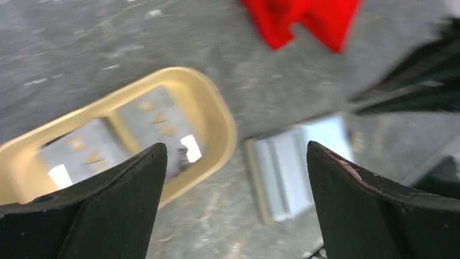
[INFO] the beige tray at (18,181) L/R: left
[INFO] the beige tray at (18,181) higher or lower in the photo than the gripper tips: lower
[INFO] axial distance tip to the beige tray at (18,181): 11 millimeters
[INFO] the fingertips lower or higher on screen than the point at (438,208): higher
